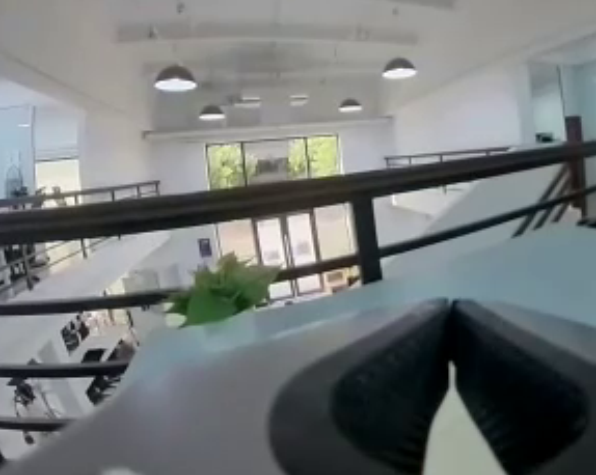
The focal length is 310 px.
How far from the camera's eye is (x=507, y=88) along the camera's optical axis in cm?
350.6

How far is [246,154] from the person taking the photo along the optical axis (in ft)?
20.206

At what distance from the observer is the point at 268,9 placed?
4431 mm

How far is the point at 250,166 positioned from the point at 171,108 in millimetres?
2055

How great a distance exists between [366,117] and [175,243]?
4.887 metres

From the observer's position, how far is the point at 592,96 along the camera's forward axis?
3.080 metres

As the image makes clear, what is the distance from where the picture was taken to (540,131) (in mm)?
3922

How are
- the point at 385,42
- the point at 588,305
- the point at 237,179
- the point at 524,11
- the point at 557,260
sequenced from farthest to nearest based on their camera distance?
the point at 237,179, the point at 385,42, the point at 524,11, the point at 557,260, the point at 588,305

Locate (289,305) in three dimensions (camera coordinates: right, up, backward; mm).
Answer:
(-21, -152, -759)

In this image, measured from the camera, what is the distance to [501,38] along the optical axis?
10.321ft

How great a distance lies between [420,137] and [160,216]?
214.97 inches

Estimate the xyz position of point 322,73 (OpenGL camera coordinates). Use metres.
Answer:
(0.298, 3.156, -5.772)

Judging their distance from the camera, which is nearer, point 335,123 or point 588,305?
point 588,305

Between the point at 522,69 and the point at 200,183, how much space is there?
244.79 inches

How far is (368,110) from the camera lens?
557.2cm

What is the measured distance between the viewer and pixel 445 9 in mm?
3835

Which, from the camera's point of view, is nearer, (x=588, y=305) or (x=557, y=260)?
(x=588, y=305)

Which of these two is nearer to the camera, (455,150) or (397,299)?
(397,299)

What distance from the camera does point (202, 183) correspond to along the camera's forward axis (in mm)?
6622

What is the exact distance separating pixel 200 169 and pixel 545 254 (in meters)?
6.556

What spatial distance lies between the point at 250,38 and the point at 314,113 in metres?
1.796

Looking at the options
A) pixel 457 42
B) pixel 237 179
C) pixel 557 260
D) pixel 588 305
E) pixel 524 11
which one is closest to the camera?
pixel 588 305

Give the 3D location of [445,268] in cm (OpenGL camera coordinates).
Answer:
(36.8, -9.6, -77.5)
